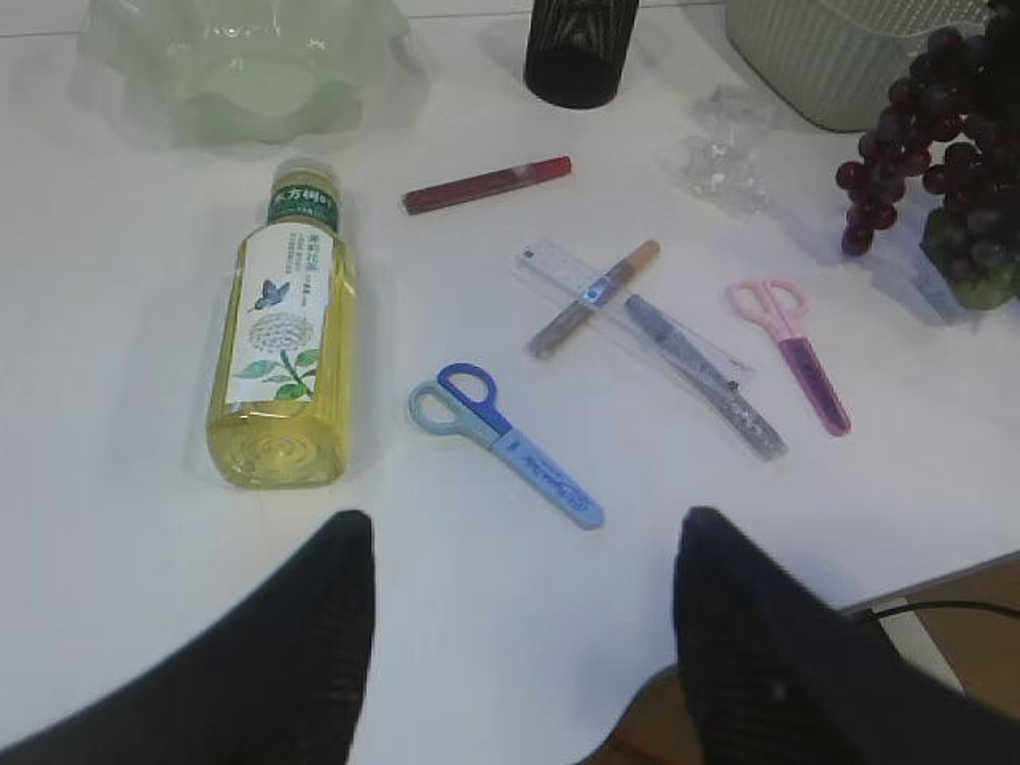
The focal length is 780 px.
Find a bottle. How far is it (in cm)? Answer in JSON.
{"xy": [278, 423], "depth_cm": 34.4}
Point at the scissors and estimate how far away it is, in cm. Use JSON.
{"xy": [480, 421], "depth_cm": 42.1}
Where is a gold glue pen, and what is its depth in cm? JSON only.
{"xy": [603, 290], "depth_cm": 49.4}
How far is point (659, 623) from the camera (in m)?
0.368
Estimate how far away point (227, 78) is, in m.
0.604
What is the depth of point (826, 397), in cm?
46.4
